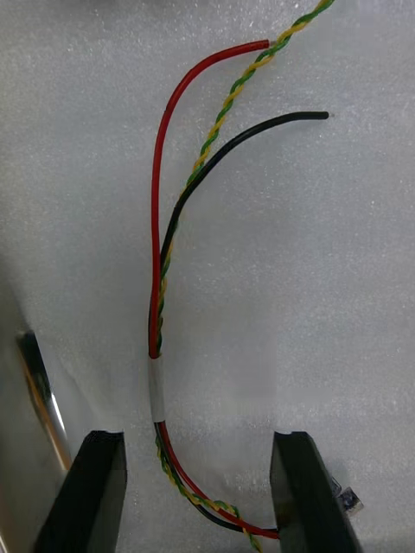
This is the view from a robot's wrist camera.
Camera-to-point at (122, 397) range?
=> 114mm
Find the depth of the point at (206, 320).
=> 106mm
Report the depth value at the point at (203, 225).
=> 98mm
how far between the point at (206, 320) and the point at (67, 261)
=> 45mm
